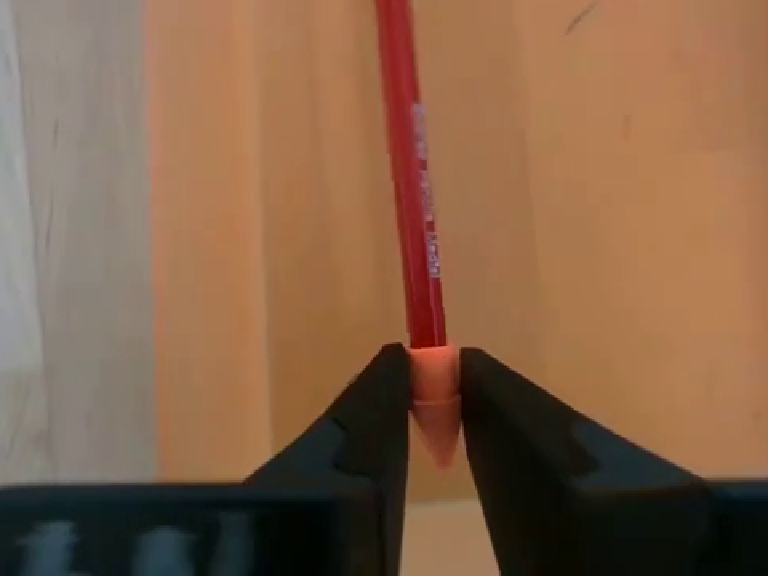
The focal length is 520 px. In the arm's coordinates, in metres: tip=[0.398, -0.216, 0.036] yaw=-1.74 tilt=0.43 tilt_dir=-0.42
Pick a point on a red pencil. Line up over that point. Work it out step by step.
Red pencil: pixel (412, 176)
Where the gripper would land: (432, 372)
Offset right in the image ≈ -0.005 m
Offset up in the image ≈ 0.041 m
Image right, in the arm's axes = (cos(yaw), sin(yaw)) = (cos(-1.74), sin(-1.74)) = (-0.168, -0.986)
Image up, in the arm's axes = (-sin(yaw), cos(yaw)) = (0.986, -0.168)
Move = offset right × image right + offset up × image up = -0.005 × (-0.168, -0.986) + 0.041 × (0.986, -0.168) = (0.041, -0.002) m
New position = tip + move = (0.398, -0.216) + (0.041, -0.002) = (0.439, -0.218) m
Length of the move = √(0.041² + (-0.002)²) = 0.041 m
Lined up already (within 0.02 m)? 0.041 ≥ 0.02, so no
